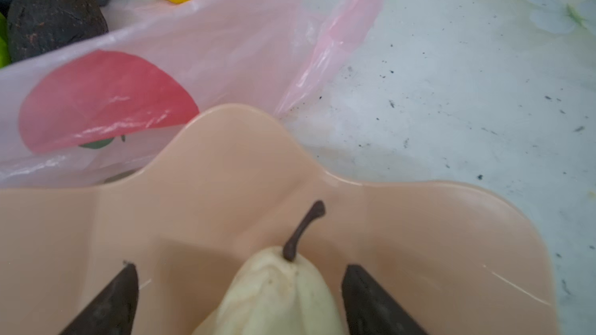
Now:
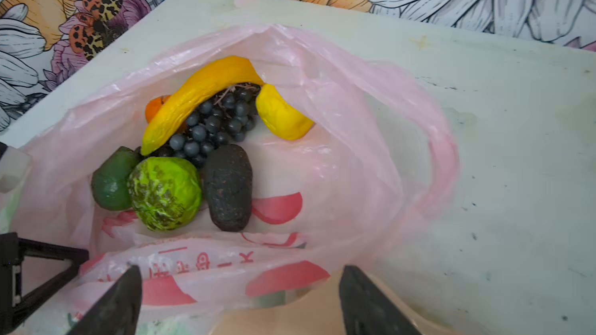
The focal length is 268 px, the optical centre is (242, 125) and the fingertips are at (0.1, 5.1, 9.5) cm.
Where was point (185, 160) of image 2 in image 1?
out of view
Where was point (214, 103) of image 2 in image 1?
out of view
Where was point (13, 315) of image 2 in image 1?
out of view
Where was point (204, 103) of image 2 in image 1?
out of view
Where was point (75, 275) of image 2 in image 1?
out of view
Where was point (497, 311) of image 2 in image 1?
[415, 179]
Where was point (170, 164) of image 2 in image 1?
out of view
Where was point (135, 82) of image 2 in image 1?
out of view
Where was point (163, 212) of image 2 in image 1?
out of view
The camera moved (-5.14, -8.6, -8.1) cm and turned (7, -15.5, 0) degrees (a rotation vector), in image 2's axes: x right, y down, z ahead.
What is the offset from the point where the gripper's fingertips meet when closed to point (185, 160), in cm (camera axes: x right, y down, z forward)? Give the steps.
Match in image 1: out of view, so can't triangulate
Estimated depth ≈ 28.8 cm
Right of the camera ≈ -6.1 cm
Down from the camera ≈ 3.6 cm
Offset = (right, down, depth) - fingertips = (-6.1, 3.6, 28.8) - (0.1, 5.1, 9.5) = (-6.2, -1.5, 19.3) cm
Between the fingers? no
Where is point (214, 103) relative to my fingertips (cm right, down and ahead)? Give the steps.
Match in image 1: out of view, so can't triangulate
Estimated depth ≈ 32.7 cm
Right of the camera ≈ -3.4 cm
Down from the camera ≈ -2.5 cm
Offset = (right, down, depth) - fingertips = (-3.4, -2.5, 32.7) - (0.1, 5.1, 9.5) = (-3.5, -7.6, 23.2) cm
Between the fingers? no
